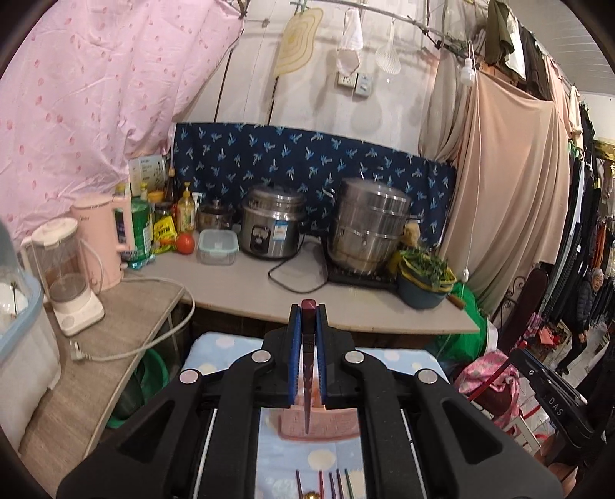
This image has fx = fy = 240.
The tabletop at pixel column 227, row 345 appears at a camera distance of 536 millimeters.
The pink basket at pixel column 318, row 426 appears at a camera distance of 313 millimeters.
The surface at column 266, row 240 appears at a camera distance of 856 millimeters.
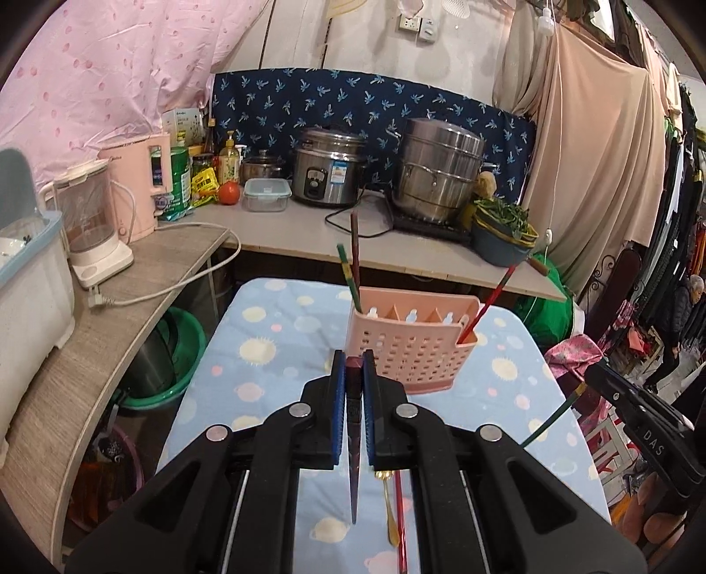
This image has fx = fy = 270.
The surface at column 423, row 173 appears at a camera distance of 740 millimeters.
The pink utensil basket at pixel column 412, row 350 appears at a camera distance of 336 millimeters.
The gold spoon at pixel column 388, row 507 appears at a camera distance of 240 millimeters.
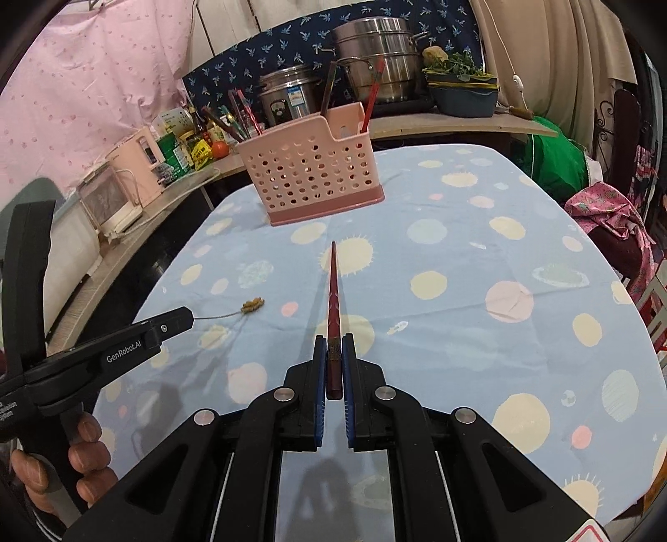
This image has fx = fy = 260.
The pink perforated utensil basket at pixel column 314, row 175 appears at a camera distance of 338 millimeters.
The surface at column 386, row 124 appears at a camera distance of 629 millimeters.
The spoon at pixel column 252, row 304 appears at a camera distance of 275 millimeters.
